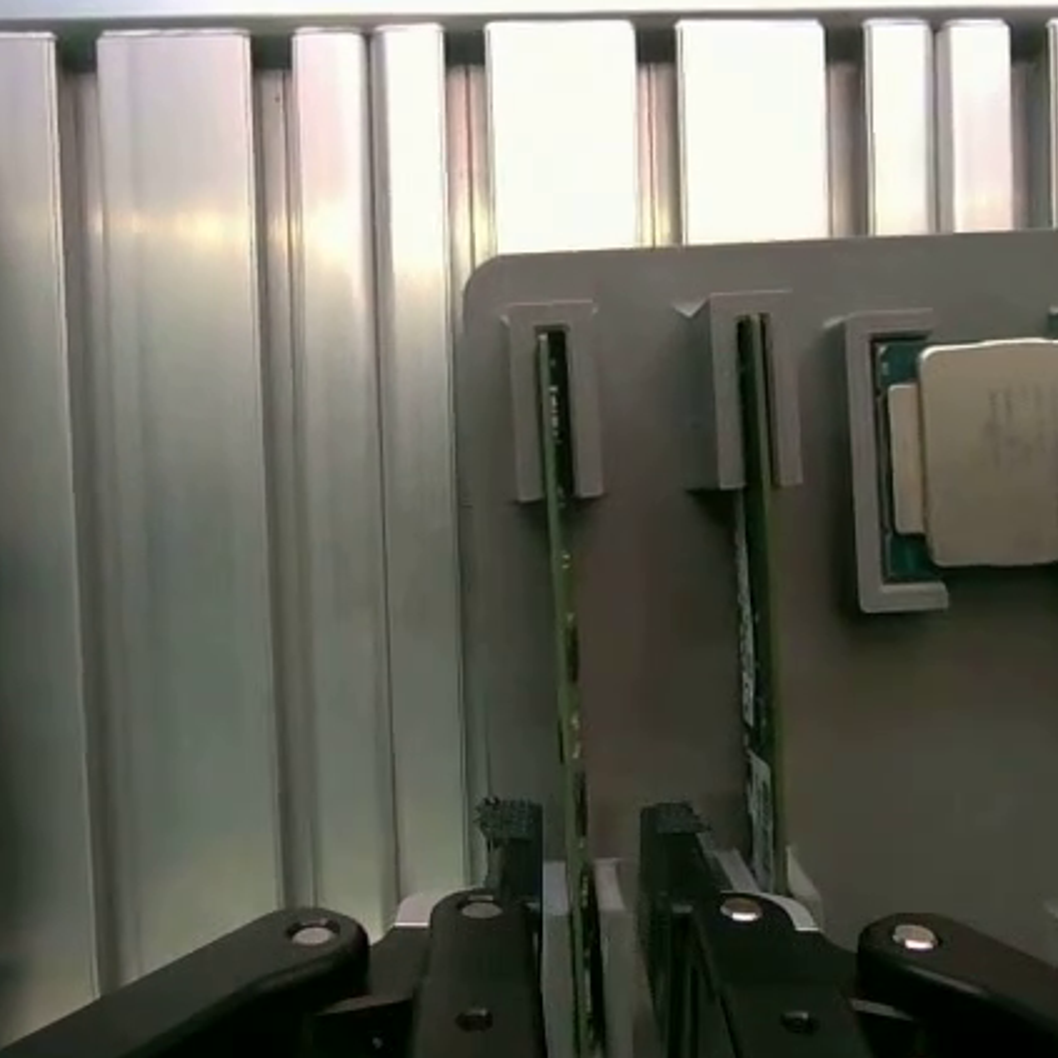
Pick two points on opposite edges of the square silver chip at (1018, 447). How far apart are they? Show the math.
Actual span ≈ 4.3 cm
Endpoints: (1015, 340), (1023, 563)
Span in the image = √((1023 − 1015)² + (563 − 340)²) = 223 px
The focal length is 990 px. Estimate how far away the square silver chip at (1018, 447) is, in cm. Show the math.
Depth = focal length × actual span / span in the image = 990 × 4.3 / 223 = 19.1 cm
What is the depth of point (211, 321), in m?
0.20
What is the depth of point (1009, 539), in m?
0.19
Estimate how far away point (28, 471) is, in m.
0.20
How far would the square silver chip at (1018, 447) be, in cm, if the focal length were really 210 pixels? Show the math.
Depth = focal length × actual span / span in the image = 210 × 4.3 / 223 = 4.0 cm
